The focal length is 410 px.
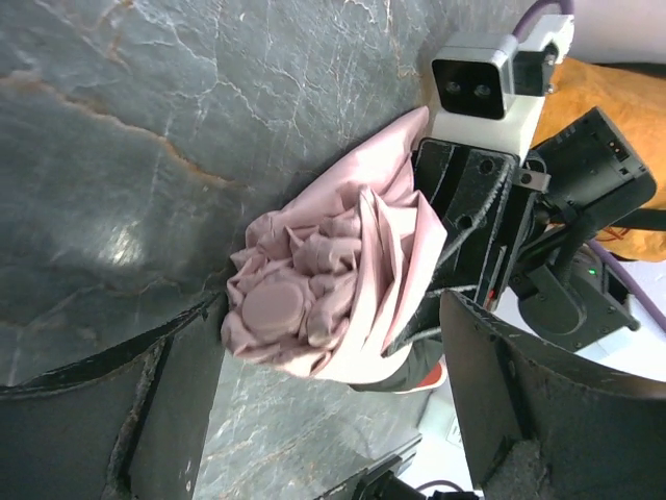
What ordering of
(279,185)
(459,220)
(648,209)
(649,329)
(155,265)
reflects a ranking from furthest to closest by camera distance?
(648,209)
(649,329)
(459,220)
(279,185)
(155,265)

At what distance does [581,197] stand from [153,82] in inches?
10.41

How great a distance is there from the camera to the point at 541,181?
0.727ft

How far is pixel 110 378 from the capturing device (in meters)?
0.077

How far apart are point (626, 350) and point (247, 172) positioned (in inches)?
11.27

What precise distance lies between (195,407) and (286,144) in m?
0.101

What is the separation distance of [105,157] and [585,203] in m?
0.280

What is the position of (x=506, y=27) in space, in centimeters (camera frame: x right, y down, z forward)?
(15.1, -20.2, 36.6)

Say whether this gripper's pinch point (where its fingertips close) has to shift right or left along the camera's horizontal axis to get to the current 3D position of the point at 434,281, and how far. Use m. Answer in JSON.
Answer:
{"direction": "right", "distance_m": 0.054}

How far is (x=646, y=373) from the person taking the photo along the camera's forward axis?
28.2 centimetres

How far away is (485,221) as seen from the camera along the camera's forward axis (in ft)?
0.746

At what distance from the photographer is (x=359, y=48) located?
0.598ft

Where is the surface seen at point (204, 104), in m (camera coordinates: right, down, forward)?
(-0.041, -0.044, 0.123)

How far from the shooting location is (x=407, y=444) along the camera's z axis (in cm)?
69.9

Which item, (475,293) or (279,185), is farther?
(475,293)

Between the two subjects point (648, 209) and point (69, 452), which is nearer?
point (69, 452)

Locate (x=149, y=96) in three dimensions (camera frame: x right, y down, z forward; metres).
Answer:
(-0.051, -0.041, 0.108)

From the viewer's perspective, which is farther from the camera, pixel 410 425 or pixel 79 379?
pixel 410 425

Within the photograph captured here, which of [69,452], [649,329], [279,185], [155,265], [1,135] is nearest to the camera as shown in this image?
[69,452]

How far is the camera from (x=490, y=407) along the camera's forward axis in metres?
0.099

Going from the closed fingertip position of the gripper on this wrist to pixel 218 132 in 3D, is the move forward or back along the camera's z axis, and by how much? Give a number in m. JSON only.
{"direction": "back", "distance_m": 0.018}

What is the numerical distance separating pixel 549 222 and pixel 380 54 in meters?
0.176

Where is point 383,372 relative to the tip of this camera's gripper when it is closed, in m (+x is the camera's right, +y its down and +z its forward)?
(0.023, 0.038, 0.046)

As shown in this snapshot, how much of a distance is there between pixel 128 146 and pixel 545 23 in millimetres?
223

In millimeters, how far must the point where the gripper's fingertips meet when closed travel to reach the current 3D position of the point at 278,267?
25

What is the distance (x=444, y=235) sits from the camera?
0.205 metres

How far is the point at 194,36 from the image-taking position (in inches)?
4.44
